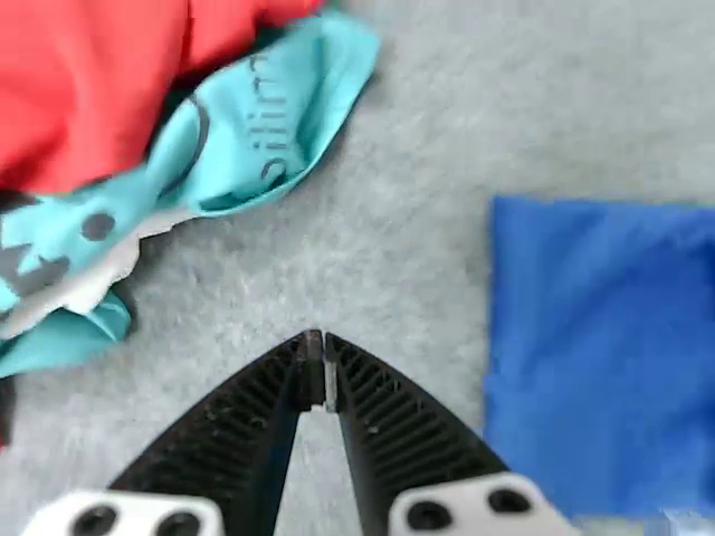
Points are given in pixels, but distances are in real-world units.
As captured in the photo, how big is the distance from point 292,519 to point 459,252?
150 millimetres

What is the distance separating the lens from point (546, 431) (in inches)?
9.14

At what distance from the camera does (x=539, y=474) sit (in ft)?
0.755

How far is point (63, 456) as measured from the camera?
233mm

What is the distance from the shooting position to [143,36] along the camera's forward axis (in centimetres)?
17.2

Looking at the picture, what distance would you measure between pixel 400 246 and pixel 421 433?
0.157 meters

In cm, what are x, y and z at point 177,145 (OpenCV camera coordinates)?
(-5.8, -4.0, 17.8)

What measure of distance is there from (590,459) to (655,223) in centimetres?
11.2

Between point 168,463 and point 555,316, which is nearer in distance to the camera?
point 168,463

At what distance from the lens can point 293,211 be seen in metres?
0.242

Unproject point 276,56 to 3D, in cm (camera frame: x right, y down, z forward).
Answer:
(-2.6, -8.0, 20.0)

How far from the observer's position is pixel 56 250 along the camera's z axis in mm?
172

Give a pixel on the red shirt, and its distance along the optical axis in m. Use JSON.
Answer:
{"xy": [102, 79], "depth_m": 0.165}

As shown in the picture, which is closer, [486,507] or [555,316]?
[486,507]

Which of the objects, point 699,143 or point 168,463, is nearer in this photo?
point 168,463

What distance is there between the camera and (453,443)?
0.090 metres

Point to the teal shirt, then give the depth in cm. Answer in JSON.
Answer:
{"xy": [256, 124], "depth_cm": 19.2}

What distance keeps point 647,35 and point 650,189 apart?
7.7cm

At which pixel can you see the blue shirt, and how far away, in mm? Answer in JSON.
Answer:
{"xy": [603, 335], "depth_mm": 236}

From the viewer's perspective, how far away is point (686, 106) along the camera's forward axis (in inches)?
10.07
